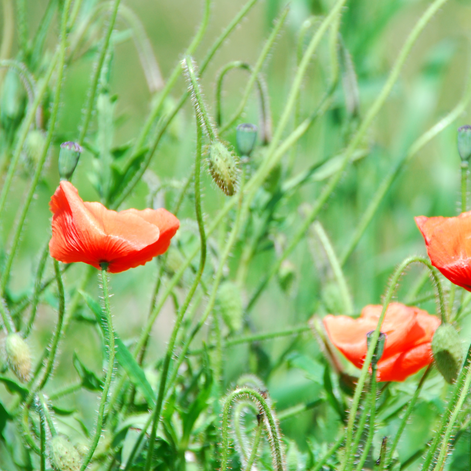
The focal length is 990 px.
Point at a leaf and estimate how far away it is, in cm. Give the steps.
Pixel: (123, 353)
Edge pixels: (81, 290), (154, 404)
Span in the image = sqrt((154 - 81)^2 + (404 - 290)^2) = 135 px
Physical span ≈ 6.0 cm
Depth = focal length * physical span / span in the image = 990 * 6.0 / 135 = 44.0 cm
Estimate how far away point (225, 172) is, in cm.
40.8
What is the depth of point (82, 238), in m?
0.41
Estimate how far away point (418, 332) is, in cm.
45.6
